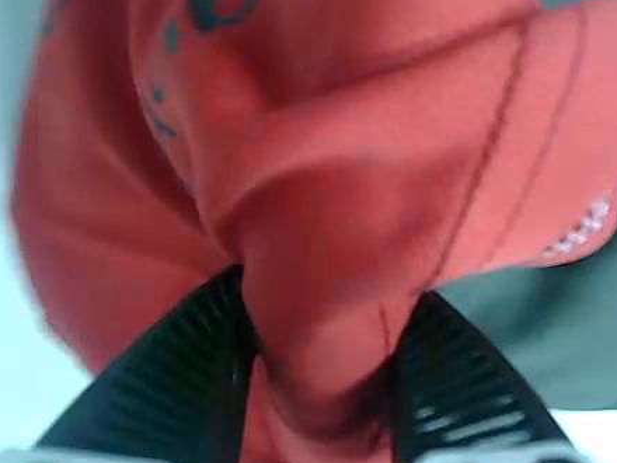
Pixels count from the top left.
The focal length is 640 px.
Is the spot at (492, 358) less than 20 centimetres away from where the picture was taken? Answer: Yes.
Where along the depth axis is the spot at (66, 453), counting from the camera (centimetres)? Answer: 8.1
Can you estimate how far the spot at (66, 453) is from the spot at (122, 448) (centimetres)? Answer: 0.7
